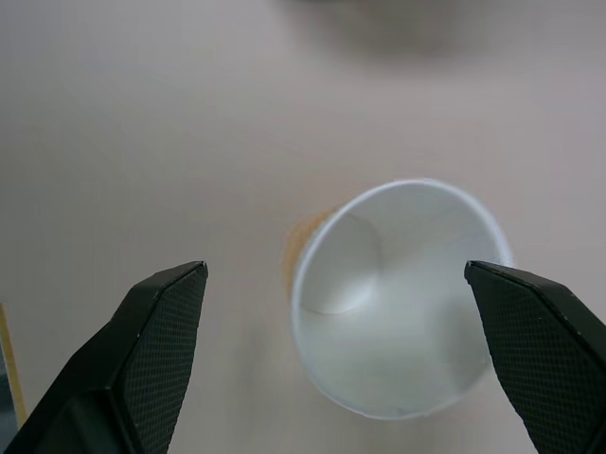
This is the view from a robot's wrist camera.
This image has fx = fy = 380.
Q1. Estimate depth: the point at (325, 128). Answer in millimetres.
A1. Approximately 193 mm.

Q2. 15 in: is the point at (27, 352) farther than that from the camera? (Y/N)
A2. N.

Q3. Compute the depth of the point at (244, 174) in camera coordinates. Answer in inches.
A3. Approximately 7.4 in.

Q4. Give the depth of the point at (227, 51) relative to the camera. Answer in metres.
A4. Approximately 0.181 m.

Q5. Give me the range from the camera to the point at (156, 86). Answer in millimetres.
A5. Approximately 176 mm.

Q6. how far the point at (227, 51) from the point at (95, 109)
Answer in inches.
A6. Approximately 2.7 in.

